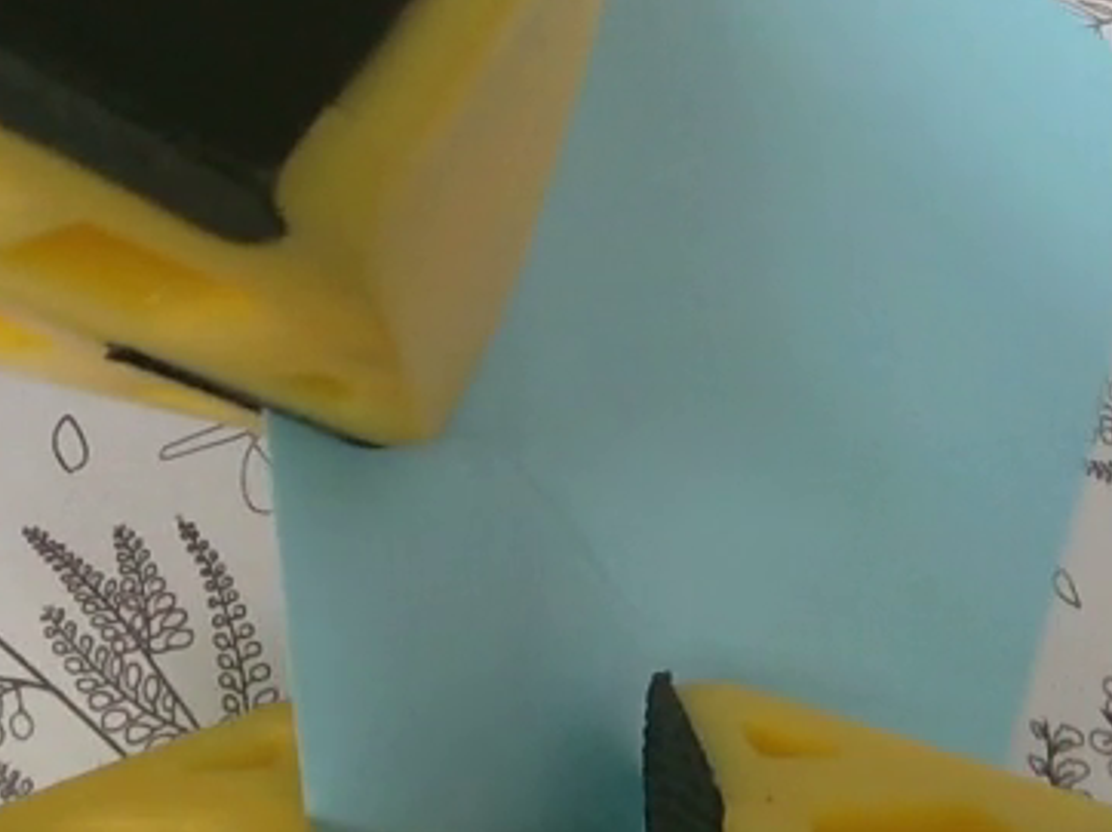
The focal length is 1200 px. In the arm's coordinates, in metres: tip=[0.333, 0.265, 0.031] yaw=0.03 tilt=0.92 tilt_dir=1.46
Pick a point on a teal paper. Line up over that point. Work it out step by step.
Teal paper: at (763, 440)
Going straight down, the gripper lands at: (518, 741)
Offset right in the image: about 0.027 m
Offset up in the image: about 0.029 m
Image right, in the arm's axes = (cos(yaw), sin(yaw)) = (cos(0.03), sin(0.03)) = (1.000, 0.030)
Image up, in the arm's axes = (-sin(yaw), cos(yaw)) = (-0.030, 1.000)
Move = offset right * image right + offset up * image up = 0.027 * (1.000, 0.030) + 0.029 * (-0.030, 1.000) = (0.026, 0.030) m
Goal = tip + move = (0.333, 0.265) + (0.026, 0.030) = (0.359, 0.295) m
Length of the move = sqrt(0.026^2 + 0.030^2) = 0.040 m
Lined up to begin with (within 0.02 m)? 0.040 >= 0.02, so no
